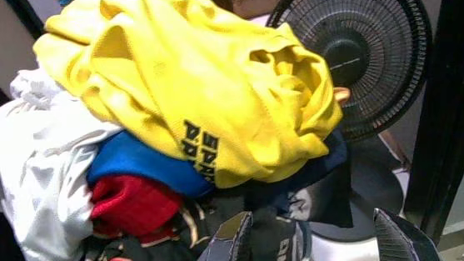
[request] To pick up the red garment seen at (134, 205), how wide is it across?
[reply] Approx. 7.5 cm.
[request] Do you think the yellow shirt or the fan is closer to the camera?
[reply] The yellow shirt.
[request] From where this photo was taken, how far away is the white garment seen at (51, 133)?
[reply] Approx. 31.0 cm.
